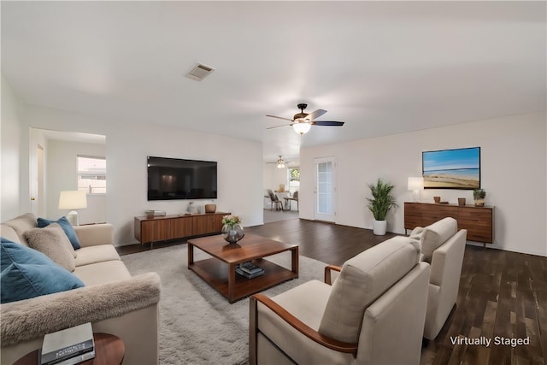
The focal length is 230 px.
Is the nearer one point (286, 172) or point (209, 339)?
point (209, 339)

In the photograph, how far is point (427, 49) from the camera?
207 cm

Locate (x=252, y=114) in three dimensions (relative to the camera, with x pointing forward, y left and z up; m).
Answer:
(3.97, 0.37, 1.20)

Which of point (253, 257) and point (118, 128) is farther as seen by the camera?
point (118, 128)

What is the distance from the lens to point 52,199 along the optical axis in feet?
17.3

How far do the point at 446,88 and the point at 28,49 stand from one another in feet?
14.9

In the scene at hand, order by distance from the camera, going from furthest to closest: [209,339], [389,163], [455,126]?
[389,163], [455,126], [209,339]

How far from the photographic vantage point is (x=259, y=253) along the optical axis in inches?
105

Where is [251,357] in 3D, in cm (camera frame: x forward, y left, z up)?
(151, 15, -117)

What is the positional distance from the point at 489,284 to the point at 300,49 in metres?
3.53

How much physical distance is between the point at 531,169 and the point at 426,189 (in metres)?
1.62

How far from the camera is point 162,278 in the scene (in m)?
2.92

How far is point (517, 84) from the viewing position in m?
2.80

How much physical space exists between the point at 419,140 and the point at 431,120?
935mm

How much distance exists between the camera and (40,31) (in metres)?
1.82

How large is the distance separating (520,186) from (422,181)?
149cm

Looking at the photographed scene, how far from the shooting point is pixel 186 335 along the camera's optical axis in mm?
1863

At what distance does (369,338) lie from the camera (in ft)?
3.11

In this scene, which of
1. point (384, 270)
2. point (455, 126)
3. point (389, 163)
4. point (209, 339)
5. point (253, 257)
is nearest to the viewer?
point (384, 270)

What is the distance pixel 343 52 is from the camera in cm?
211

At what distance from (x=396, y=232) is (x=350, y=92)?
412 centimetres

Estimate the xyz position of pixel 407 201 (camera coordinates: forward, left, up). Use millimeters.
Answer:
(5445, -3222, -453)

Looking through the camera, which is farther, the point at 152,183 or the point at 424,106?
the point at 152,183
